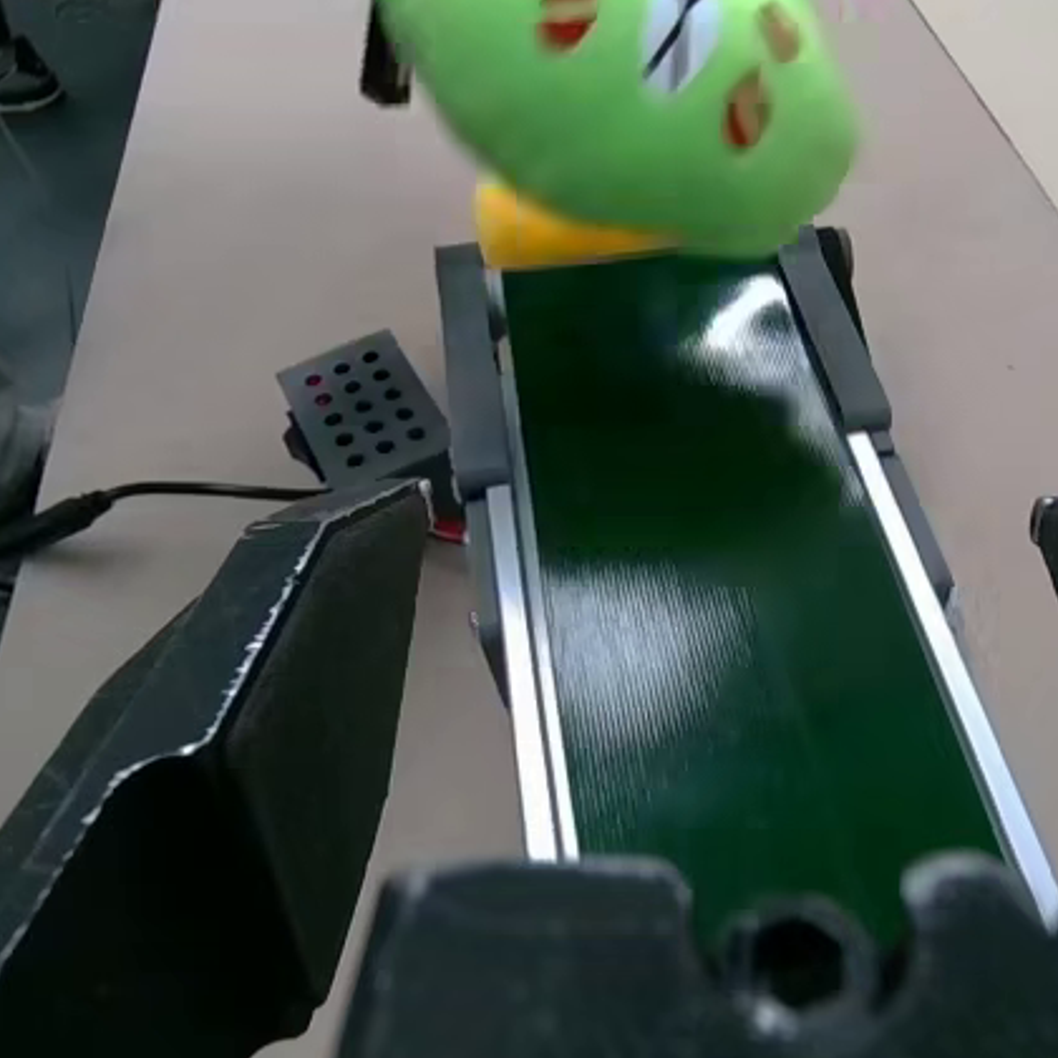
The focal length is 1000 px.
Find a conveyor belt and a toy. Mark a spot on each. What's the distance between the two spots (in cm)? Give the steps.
Conveyor belt: at (759, 736), depth ≈ 19.6 cm
Toy: at (646, 99), depth ≈ 19.5 cm
Difference in the image plane ≈ 12.7 cm
Depth difference = 19.6 - 19.5 = 0.1 cm
Distance = sqrt(difference in the image plane^2 + depth difference^2) = sqrt(12.7^2 + 0.1^2) = 12.7 cm
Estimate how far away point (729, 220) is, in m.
0.215
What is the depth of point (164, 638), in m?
0.064
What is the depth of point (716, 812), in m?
0.185
